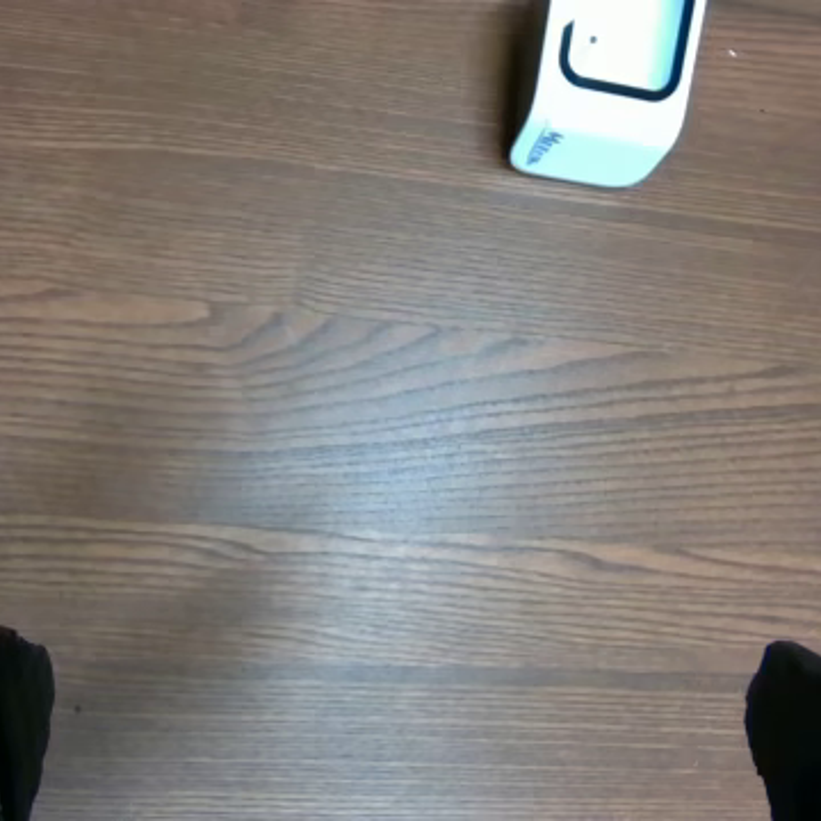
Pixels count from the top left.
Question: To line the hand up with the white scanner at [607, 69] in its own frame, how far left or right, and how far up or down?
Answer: Move 0.119 metres to the right and 0.064 metres up.

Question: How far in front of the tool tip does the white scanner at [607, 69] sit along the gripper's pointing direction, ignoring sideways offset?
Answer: 0.379 metres more.

